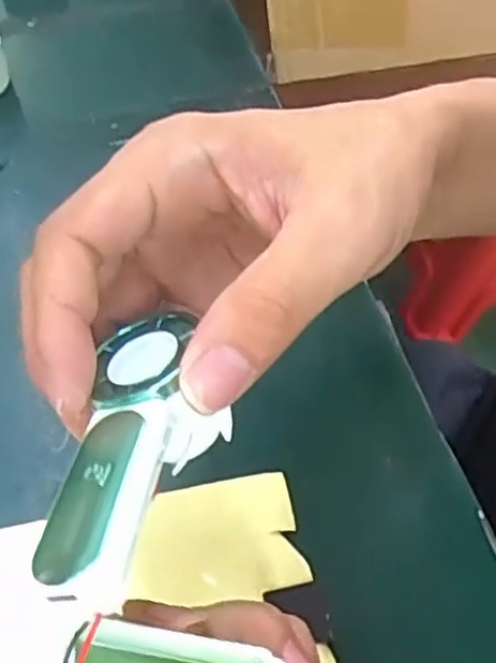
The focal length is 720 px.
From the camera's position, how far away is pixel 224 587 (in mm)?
316

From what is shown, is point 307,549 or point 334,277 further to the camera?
point 307,549

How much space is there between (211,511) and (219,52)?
316 mm

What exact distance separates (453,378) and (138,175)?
36.5cm

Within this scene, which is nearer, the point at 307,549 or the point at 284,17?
the point at 307,549

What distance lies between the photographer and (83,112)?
469mm

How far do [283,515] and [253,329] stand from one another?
0.176 meters

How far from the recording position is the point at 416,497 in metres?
0.355

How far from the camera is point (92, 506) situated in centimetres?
16.6

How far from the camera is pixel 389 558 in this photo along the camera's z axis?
0.337 metres

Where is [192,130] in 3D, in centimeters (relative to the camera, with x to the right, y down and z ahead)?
(-1.6, -5.7, 20.1)

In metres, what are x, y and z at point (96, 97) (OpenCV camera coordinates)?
(-0.100, -0.156, 0.473)

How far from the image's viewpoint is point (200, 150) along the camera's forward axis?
0.200 metres

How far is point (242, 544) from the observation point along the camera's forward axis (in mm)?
329

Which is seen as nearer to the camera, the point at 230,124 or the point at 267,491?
the point at 230,124

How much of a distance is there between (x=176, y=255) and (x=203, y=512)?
14.6 centimetres

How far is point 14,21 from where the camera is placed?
49.8 cm

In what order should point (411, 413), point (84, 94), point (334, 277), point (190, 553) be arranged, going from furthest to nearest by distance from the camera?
point (84, 94) → point (411, 413) → point (190, 553) → point (334, 277)

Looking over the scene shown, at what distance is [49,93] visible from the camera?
1.552 feet

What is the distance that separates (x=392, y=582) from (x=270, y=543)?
2.29 inches

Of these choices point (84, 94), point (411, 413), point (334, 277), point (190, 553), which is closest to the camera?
point (334, 277)

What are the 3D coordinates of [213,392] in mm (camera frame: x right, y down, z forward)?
(-9, 16, 188)

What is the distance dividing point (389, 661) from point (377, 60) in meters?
0.386
